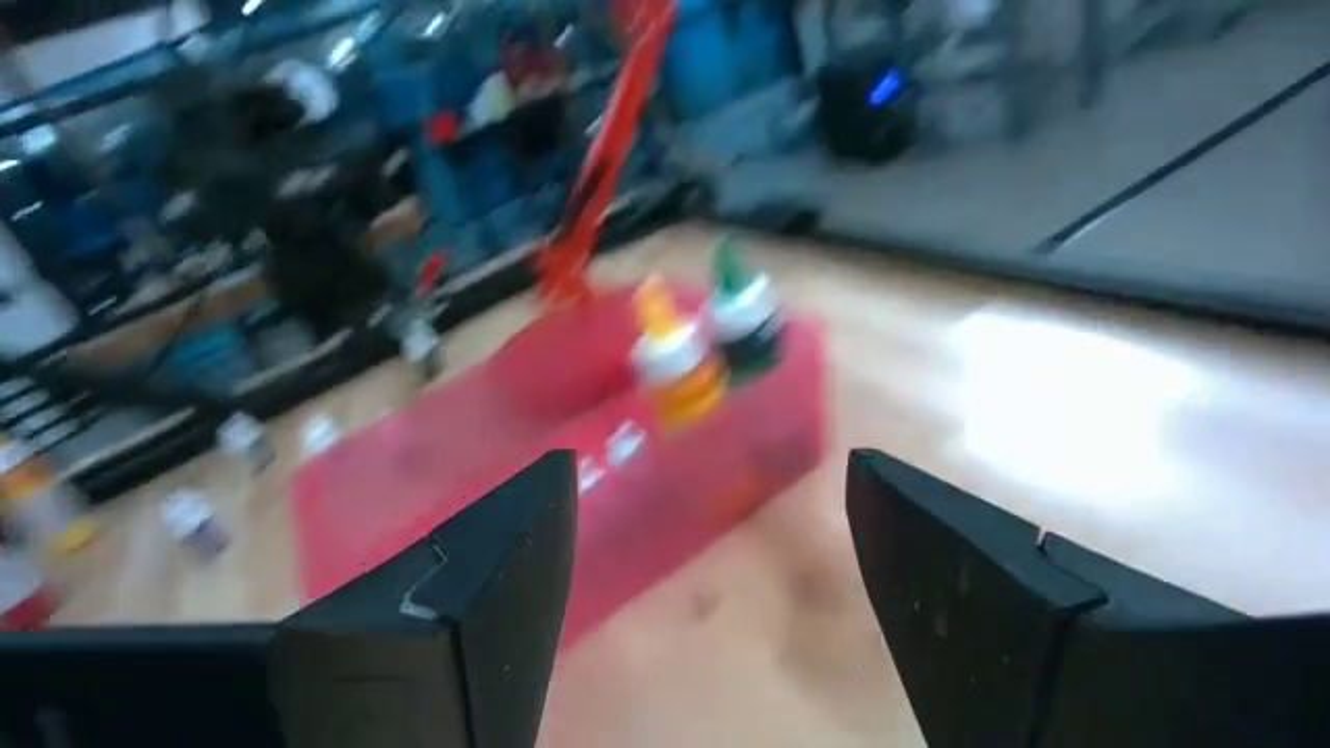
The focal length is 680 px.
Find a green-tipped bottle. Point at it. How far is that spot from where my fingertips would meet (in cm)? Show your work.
Where the fingertips would meet: at (727, 490), depth ≈ 10.9 cm
Green-tipped bottle: at (745, 321), depth ≈ 29.3 cm
Ahead = object depth − fingertip depth = 29.3 − 10.9 = 18.4 cm
Right of the fingertips ≈ 2.5 cm
Down from the fingertips ≈ -4.2 cm
Total distance = √(ahead² + right² + down²) = √(18.4² + 2.5² + (-4.2)²) = 19.0 cm
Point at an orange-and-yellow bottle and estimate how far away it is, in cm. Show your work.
Location: (680, 375)
Edge pixels: (638, 372), (699, 332)
Size in pixels = √((699 − 638)² + (372 − 332)²) = 73 px
Actual size ≈ 3.2 cm
Depth = focal length × actual size / size in pixels = 680 × 3.2 / 73 = 29.8 cm
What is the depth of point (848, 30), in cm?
323.5
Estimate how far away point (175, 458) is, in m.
0.64
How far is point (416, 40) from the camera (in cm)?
306.6
